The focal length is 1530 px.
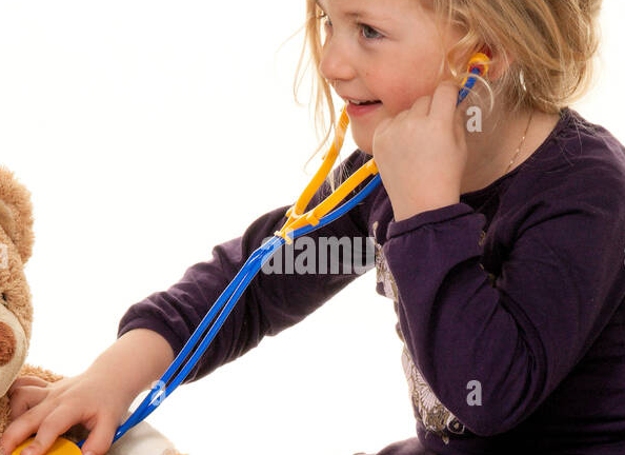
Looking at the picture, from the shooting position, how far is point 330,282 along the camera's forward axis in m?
1.52

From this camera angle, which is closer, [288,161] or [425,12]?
[425,12]

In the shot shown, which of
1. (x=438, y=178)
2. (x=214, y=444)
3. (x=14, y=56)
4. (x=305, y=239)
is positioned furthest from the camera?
(x=14, y=56)

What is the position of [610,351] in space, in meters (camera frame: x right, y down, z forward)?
(0.26, 0.11, 1.31)

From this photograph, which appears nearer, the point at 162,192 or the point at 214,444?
the point at 214,444

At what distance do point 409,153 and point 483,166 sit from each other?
0.44 ft

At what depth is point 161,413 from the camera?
2.04 meters

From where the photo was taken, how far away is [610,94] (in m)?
2.41

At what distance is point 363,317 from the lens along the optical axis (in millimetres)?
2468

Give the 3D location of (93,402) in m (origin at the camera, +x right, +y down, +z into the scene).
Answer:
(-0.19, 0.15, 1.29)

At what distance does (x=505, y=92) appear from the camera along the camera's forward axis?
1329 mm

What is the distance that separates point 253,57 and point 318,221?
3.43ft

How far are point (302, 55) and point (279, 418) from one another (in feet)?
2.39

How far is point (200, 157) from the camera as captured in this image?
237cm

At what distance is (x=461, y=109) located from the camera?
4.22ft

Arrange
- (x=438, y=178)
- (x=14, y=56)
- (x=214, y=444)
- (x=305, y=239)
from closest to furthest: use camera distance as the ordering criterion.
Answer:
(x=438, y=178) → (x=305, y=239) → (x=214, y=444) → (x=14, y=56)

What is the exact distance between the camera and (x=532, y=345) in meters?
1.19

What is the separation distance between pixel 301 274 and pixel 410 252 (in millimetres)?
328

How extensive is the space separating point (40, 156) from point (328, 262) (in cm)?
90

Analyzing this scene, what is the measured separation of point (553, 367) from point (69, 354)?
1156mm

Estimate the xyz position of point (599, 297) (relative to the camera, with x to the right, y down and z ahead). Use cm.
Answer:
(23, 6, 122)

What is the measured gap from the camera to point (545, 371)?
3.90 ft

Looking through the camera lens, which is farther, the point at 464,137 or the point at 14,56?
the point at 14,56
